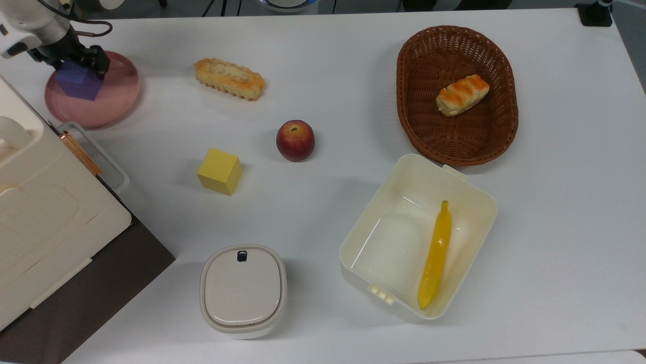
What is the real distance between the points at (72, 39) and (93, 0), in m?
0.171
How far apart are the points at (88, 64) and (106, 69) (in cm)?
3.4
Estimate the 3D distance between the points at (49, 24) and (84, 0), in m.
0.103
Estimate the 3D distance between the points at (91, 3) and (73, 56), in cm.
21.3
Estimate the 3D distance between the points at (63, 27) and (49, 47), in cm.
5.1
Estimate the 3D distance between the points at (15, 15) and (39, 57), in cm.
20.8
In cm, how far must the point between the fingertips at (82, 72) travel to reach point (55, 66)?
4.9
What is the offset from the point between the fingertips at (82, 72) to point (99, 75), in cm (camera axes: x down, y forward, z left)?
1.1, -1.8, -4.7
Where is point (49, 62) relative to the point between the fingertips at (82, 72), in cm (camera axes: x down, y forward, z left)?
-0.6, -4.8, 3.9
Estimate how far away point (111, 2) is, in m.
0.712
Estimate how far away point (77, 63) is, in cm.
88.3
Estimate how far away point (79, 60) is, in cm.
87.8
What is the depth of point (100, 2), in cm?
69.9
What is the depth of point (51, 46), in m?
0.797
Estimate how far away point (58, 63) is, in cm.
93.2
